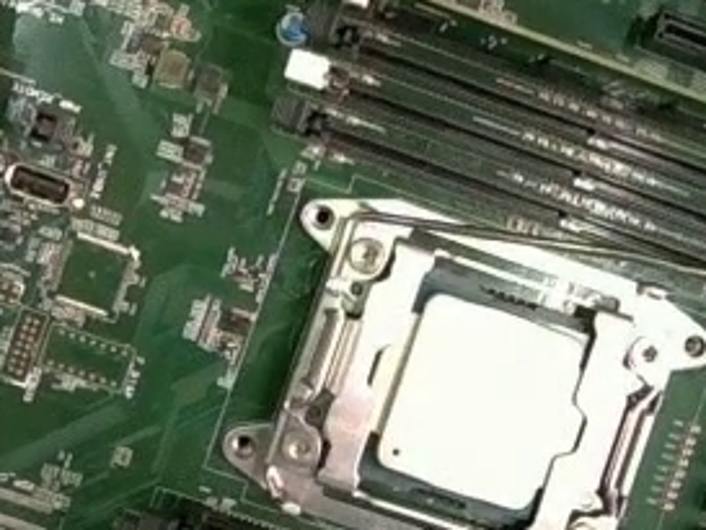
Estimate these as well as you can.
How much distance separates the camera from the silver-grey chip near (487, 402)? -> 23.7 centimetres.
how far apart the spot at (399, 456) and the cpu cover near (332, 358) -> 2.7 centimetres.
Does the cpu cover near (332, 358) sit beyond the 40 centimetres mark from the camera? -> No.
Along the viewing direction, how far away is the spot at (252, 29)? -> 23.8 centimetres.
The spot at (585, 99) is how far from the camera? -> 23.9 centimetres.
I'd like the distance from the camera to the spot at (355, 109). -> 23.6 centimetres.
